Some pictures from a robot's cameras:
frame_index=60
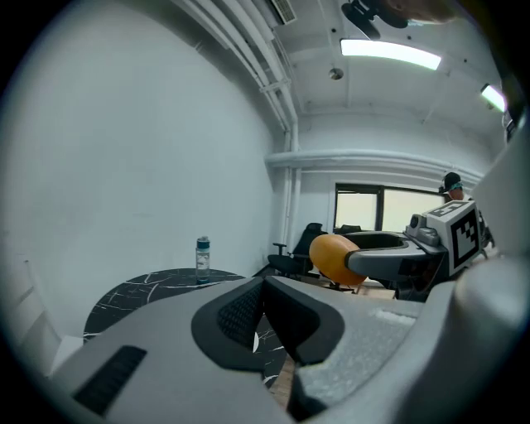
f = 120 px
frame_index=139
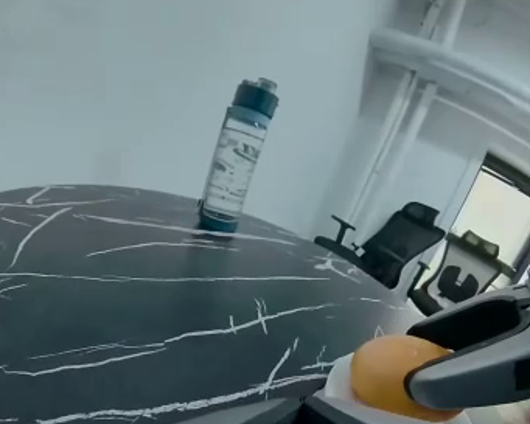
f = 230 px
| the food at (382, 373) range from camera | 0.12 metres |
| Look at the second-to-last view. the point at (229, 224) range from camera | 1.36 metres |
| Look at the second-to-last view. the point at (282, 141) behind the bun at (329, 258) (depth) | 2.10 metres |
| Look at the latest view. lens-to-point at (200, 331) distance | 0.18 metres |
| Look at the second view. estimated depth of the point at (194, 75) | 0.69 metres |
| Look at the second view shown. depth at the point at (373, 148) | 1.81 metres |
